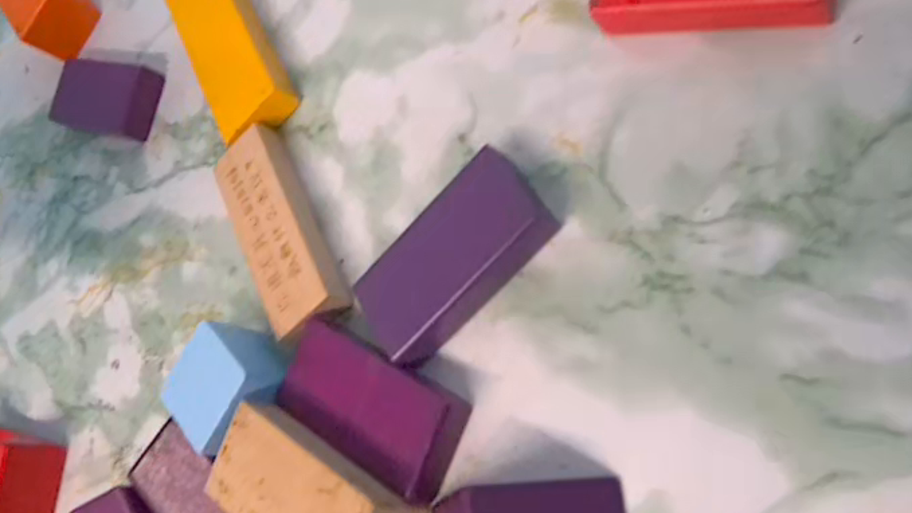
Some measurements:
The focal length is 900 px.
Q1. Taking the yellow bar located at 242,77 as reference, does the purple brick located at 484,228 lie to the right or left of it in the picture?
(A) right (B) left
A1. A

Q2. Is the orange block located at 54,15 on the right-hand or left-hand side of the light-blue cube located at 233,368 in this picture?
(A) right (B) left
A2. B

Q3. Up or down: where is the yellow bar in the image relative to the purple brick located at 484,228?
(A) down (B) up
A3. B

